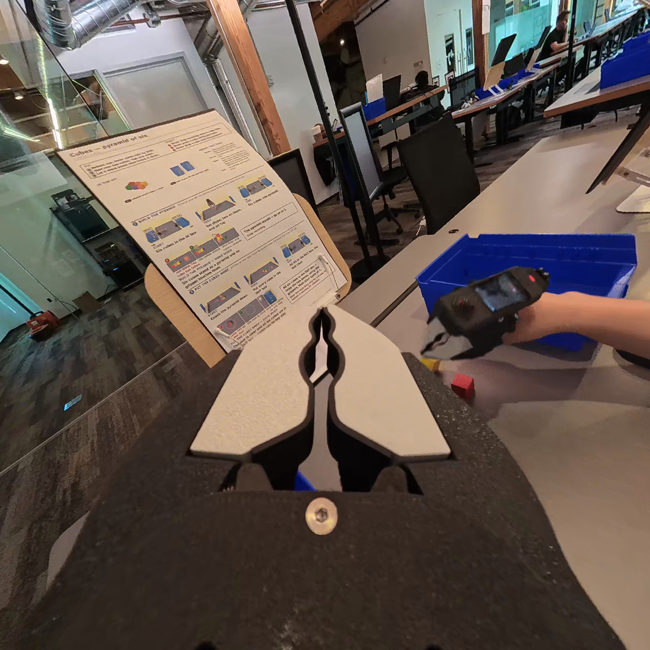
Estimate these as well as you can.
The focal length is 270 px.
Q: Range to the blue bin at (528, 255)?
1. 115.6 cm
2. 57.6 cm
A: 2. 57.6 cm
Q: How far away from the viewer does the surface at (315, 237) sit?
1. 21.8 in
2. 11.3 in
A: 1. 21.8 in
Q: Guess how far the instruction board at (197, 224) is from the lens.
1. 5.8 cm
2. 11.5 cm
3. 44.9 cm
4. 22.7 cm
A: 3. 44.9 cm
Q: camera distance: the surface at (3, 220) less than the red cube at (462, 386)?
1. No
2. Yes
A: 1. No
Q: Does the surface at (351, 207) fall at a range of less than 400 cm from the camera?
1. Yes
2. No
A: 1. Yes
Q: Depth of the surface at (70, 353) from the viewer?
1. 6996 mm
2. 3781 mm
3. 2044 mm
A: 2. 3781 mm
